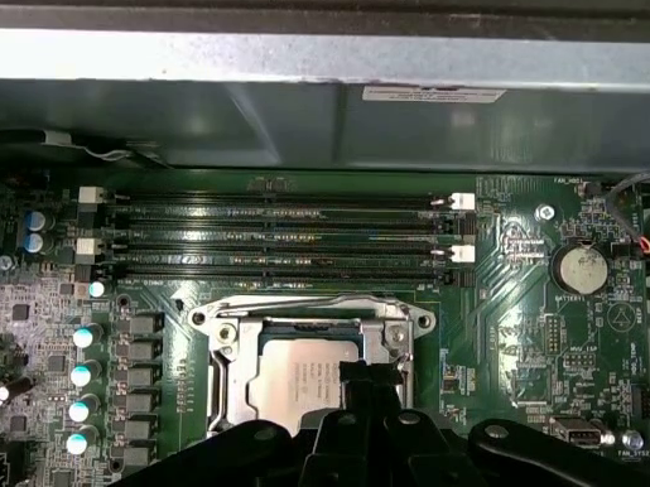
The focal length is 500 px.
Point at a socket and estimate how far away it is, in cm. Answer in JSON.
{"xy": [224, 316], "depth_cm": 20.6}
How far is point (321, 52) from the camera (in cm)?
6.6
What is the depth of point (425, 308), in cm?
21.0
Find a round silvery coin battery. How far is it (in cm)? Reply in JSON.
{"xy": [579, 266], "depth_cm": 20.7}
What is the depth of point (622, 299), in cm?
21.2
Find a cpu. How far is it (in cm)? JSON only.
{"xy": [293, 375], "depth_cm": 19.9}
